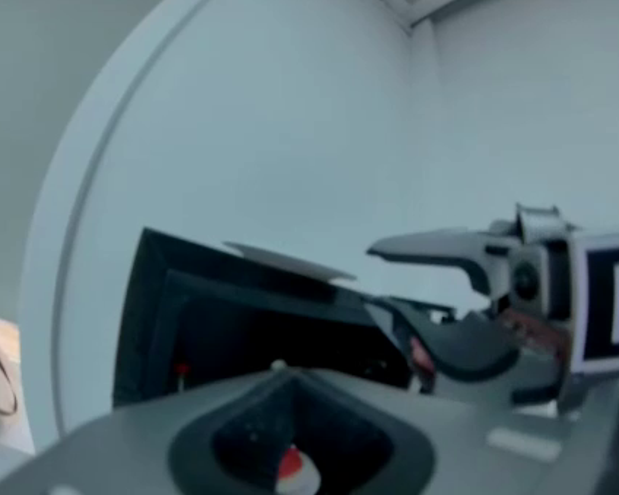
how far away is the point at column 421, row 250 from the camera in this shot
I need it in centimetres. Digits only. 14.3
How far does the camera sit from the point at column 371, row 196 (centimetres)? Digits only. 73.0
What's nearer the camera in this picture, the point at column 203, row 288 or the point at column 110, row 187? point at column 203, row 288
How far is the point at column 432, row 82 from me, looking through this camera (centimetres)? Digits only. 83.8
Tell me the distance between the camera and the point at column 378, row 142. I need it in centimetres. Digits only. 76.3
